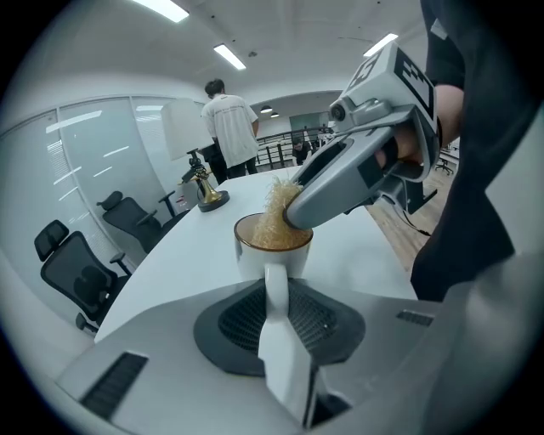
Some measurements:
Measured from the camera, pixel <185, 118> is 28cm away.
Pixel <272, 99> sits 317cm from the camera.
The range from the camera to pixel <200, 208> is 45cm.
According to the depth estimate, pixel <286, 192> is 10cm from the camera.
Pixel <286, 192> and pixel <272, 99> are 473cm apart.
